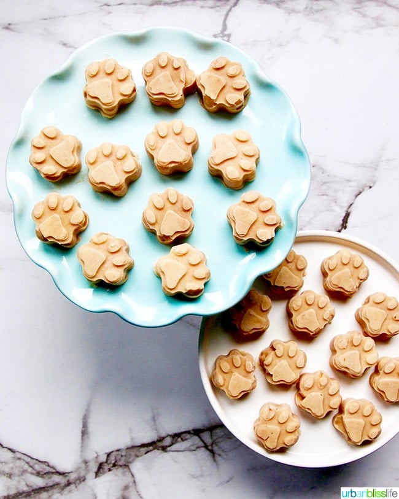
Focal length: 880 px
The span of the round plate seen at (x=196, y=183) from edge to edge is 10 inches.
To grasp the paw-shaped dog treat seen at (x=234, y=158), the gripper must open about 2 inches.
